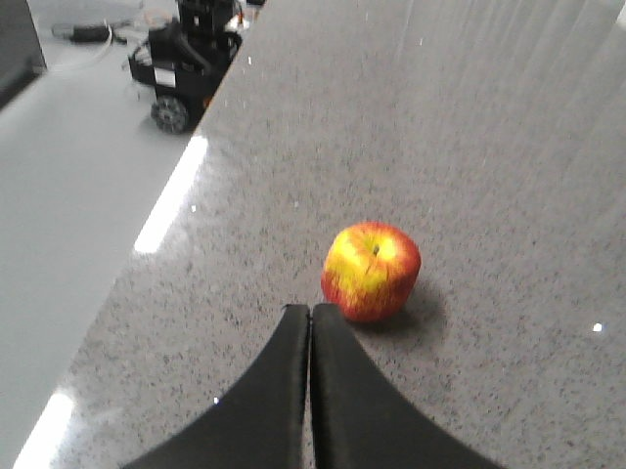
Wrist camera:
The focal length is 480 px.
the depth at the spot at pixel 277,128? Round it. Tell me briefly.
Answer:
57 cm, roughly.
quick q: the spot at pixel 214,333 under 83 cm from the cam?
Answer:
yes
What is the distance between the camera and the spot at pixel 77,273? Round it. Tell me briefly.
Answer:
Approximately 144 cm.
